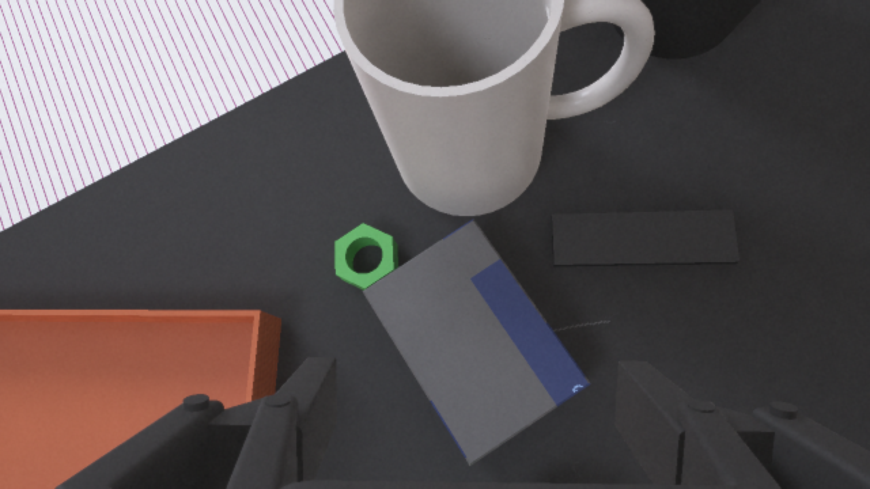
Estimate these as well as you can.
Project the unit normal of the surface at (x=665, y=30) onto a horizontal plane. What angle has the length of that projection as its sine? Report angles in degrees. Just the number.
82
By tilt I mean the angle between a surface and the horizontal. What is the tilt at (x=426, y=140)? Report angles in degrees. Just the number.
90
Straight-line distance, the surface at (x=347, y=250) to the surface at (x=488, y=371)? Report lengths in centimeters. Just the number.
8
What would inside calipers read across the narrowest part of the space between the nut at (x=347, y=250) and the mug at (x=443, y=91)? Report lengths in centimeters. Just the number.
2
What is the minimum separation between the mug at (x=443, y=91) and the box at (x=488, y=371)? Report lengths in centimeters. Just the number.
1
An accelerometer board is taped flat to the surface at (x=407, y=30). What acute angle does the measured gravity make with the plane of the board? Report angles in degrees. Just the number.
0
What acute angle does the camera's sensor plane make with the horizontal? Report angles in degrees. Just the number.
17
